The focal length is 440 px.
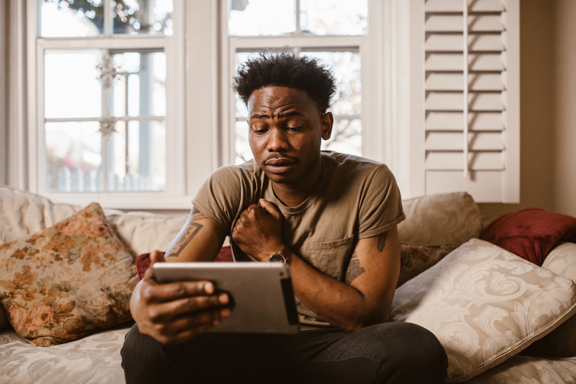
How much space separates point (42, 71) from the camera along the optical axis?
7.78 feet

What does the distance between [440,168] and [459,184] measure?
0.39 feet

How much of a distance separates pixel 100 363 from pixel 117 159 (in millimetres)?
1332

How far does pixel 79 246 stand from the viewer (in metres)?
1.66

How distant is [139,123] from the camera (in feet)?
7.74

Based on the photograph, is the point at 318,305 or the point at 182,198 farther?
the point at 182,198

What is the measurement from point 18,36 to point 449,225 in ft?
7.83

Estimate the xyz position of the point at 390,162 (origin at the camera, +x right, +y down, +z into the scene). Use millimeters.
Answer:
(525, -151, 2223)

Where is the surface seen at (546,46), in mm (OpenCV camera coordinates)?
(1279, -717, 2152)

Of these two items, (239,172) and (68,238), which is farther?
(68,238)

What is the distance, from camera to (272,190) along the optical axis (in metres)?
1.40

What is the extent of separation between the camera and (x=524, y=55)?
7.12 ft

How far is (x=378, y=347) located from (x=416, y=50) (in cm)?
150

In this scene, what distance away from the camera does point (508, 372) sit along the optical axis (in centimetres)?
116

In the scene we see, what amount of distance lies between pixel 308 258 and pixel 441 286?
0.44 metres

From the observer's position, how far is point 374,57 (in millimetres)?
2256

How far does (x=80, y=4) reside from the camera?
2379mm

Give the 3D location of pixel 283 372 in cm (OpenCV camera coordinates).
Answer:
(-1, 48, 115)

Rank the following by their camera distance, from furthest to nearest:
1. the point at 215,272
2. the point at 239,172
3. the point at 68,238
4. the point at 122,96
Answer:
the point at 122,96
the point at 68,238
the point at 239,172
the point at 215,272

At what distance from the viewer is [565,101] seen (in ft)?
6.68

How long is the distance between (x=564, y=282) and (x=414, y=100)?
107 centimetres

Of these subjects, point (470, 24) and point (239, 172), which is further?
point (470, 24)

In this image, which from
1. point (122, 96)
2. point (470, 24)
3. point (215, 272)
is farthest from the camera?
point (122, 96)
